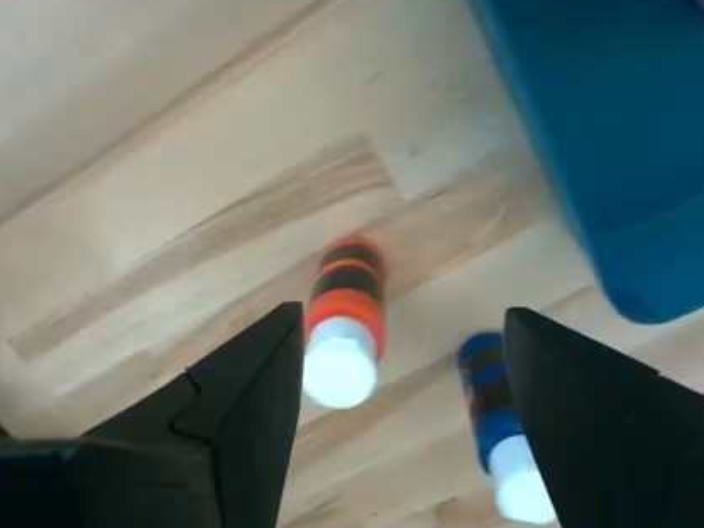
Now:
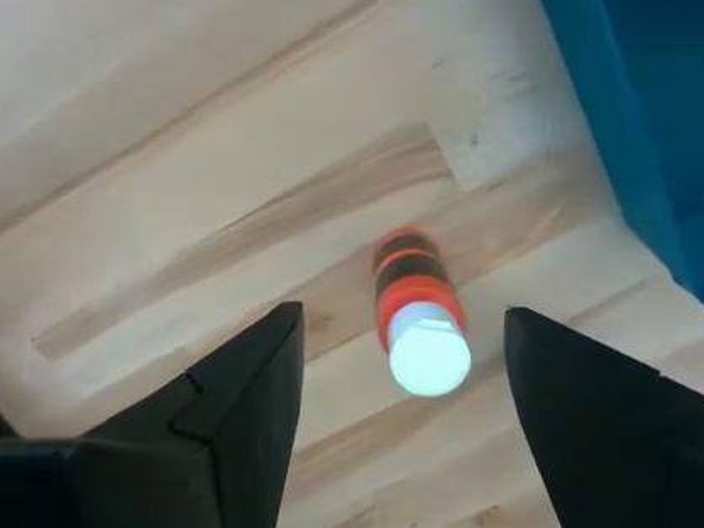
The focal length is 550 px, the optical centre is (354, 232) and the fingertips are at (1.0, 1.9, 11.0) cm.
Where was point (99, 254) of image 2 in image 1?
[64, 262]
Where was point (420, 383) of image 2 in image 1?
[327, 398]
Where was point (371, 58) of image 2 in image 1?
[310, 72]
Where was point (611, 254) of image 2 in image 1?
[556, 259]
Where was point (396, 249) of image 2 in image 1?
[334, 260]
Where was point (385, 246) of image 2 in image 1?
[329, 253]
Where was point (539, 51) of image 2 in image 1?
[476, 60]
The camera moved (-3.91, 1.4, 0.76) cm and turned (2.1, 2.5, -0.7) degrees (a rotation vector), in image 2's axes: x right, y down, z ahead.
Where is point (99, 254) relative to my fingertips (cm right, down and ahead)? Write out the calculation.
Same point in image 1: (64, 262)
Lens distortion: small
Corrected for the turn = (64, 262) rotated by (-2.1, -2.5, 0.7) degrees = (31, 279)
Shift in x = 31 - 99 = -68 px
Pixels from centre = 31 - 354 = -323 px
Depth = (focal length * move right - pixels from centre * move ahead) / shift = (550 * (-3.91) - (-323) * 0.76) / (-68) = (-2150.5 - (-245.48)) / (-68) = -1905.02 / (-68) = 28.0 cm
Right of the camera ≈ -13.1 cm
Down from the camera ≈ 1.2 cm
Offset = (right, down, depth) - fingertips = (-13.1, 1.2, 28.0) - (1.0, 1.9, 11.0) = (-14.1, -0.7, 17.0) cm
Between the fingers? no
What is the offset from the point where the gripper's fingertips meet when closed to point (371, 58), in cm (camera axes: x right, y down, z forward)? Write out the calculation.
Same point in image 1: (310, 72)
Lens distortion: small
Corrected for the turn = (310, 72) rotated by (-2.1, -2.5, 0.7) degrees = (288, 92)
Shift in x = 288 - 371 = -83 px
Pixels from centre = 288 - 354 = -66 px
Depth = (focal length * move right - pixels from centre * move ahead) / shift = (550 * (-3.91) - (-66) * 0.76) / (-83) = (-2150.5 - (-50.16)) / (-83) = -2100.34 / (-83) = 25.3 cm
Right of the camera = (x - centre x) * depth / focal length = (371 - 354) * 25.3 / 550 = 0.8 cm
Down from the camera = (y - centre y) * depth / focal length = (58 - 232) * 25.3 / 550 = -8.0 cm
Offset = (right, down, depth) - fingertips = (0.8, -8.0, 25.3) - (1.0, 1.9, 11.0) = (-0.2, -9.9, 14.3) cm
Between the fingers? no
